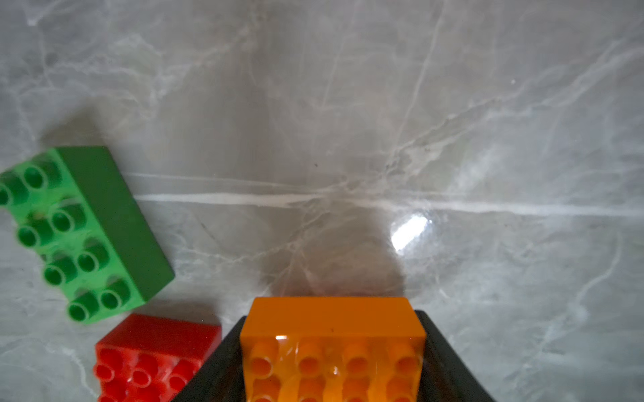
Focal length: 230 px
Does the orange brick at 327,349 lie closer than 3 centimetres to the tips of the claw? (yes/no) Yes.
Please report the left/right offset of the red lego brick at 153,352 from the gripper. Around 7.5 centimetres to the left.
